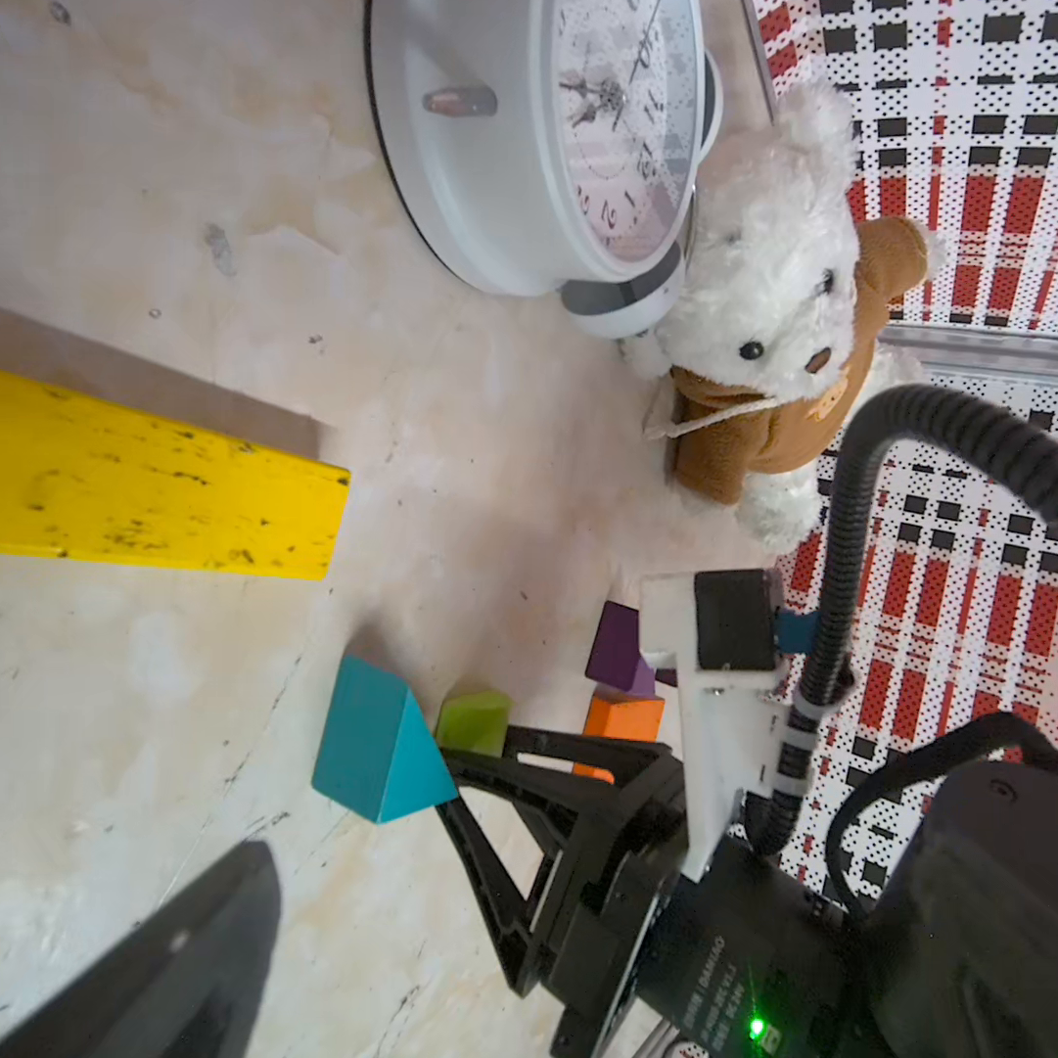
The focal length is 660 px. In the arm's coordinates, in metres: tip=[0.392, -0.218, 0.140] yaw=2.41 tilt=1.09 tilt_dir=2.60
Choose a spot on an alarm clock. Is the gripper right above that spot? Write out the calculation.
Alarm clock: at (537, 63)
Spot straight below the gripper: (114, 661)
Gap right in the picture ≈ 0.088 m
Gap up in the picture ≈ 0.125 m
Picture right, in the arm's axes = (cos(yaw), sin(yaw)) = (cos(2.41), sin(2.41)) = (-0.744, 0.668)
Picture up, in the arm's axes = (-sin(yaw), cos(yaw)) = (-0.668, -0.744)
Move = gap right × picture right + gap up × picture up = 0.088 × (-0.744, 0.668) + 0.125 × (-0.668, -0.744) = (-0.149, -0.034) m
Goal = tip + move = (0.392, -0.218) + (-0.149, -0.034) = (0.243, -0.252) m
Length of the move = √((-0.149)² + (-0.034)²) = 0.153 m
Lined up (within 0.02 m)? 0.153 ≥ 0.02, so no
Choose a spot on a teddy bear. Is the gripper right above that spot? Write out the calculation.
Teddy bear: at (765, 345)
Spot straight below the gripper: (114, 661)
Gap right in the picture ≈ 0.254 m
Gap up in the picture ≈ 0.051 m
Picture right, in the arm's axes = (cos(yaw), sin(yaw)) = (cos(2.41), sin(2.41)) = (-0.744, 0.668)
Picture up, in the arm's axes = (-sin(yaw), cos(yaw)) = (-0.668, -0.744)
Move = gap right × picture right + gap up × picture up = 0.254 × (-0.744, 0.668) + 0.051 × (-0.668, -0.744) = (-0.223, 0.132) m
Goal = tip + move = (0.392, -0.218) + (-0.223, 0.132) = (0.169, -0.086) m
Length of the move = √((-0.223)² + 0.132²) = 0.259 m
Lined up (within 0.02 m)? 0.259 ≥ 0.02, so no
